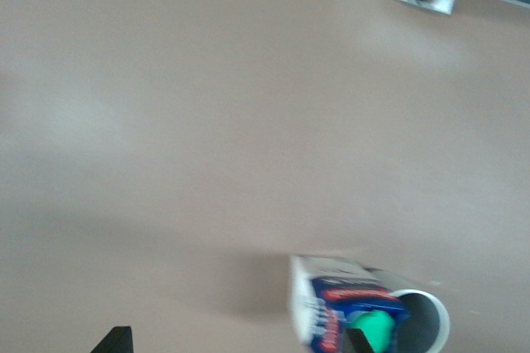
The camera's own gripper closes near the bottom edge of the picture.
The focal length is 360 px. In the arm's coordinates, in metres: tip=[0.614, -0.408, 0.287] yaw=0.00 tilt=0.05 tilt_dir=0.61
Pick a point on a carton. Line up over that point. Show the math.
Carton: at (332, 324)
Spot straight below the gripper: (242, 249)
Gap right in the image ~ 0.074 m
Gap up in the image ~ -0.038 m
Image right, in the arm's axes = (cos(yaw), sin(yaw)) = (cos(0.00), sin(0.00)) = (1.000, 0.000)
Image up, in the arm's axes = (-sin(yaw), cos(yaw)) = (0.000, 1.000)
Move = gap right * image right + gap up * image up = 0.074 * (1.000, 0.000) + (-0.038) * (0.000, 1.000) = (0.074, -0.038) m
Target = tip + move = (0.614, -0.408) + (0.074, -0.038) = (0.688, -0.446) m
Length of the move = sqrt(0.074**2 + (-0.038)**2) = 0.083 m
Lined up before the move (within 0.02 m)? 0.083 >= 0.02, so no
